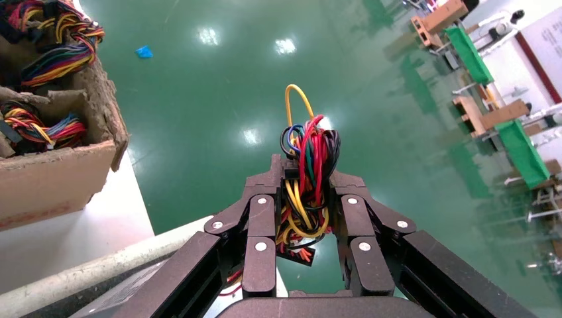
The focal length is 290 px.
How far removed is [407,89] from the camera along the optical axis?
396.0 cm

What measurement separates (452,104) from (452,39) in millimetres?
1253

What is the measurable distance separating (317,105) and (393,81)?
183.4 cm

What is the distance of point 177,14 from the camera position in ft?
5.69

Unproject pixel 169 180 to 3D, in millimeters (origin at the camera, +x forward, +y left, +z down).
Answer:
(1326, 519, 86)

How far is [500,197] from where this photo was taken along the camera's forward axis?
16.511 feet

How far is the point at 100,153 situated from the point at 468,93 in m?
6.89

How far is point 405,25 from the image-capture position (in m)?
5.07

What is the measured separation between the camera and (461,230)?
343.2 centimetres

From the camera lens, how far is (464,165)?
4.37m

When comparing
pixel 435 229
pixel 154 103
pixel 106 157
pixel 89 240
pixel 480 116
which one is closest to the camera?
pixel 106 157

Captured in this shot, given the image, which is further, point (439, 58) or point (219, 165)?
point (439, 58)

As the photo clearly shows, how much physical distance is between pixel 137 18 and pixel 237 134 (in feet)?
2.67

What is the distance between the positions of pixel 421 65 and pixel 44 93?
17.500 ft

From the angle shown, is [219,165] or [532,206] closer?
[219,165]

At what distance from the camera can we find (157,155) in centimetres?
133.2

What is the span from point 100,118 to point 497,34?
7163 millimetres

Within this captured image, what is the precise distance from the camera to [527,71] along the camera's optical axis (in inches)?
224.01

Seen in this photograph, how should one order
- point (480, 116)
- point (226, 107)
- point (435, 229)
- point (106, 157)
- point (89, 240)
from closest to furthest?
point (106, 157)
point (89, 240)
point (226, 107)
point (435, 229)
point (480, 116)

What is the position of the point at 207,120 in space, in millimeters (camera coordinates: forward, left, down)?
(1591, 417, -229)

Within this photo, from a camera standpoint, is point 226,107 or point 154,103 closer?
point 154,103

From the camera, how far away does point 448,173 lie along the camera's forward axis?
12.525 ft

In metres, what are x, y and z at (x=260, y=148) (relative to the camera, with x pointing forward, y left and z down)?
(1.773, 0.139, -0.080)
